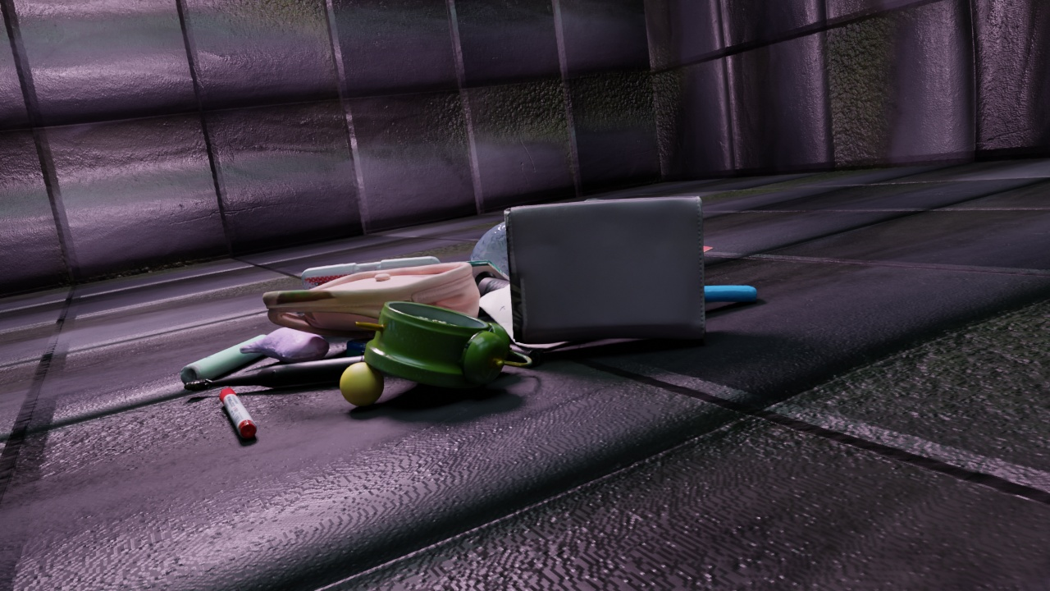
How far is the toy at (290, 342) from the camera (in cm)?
91.0
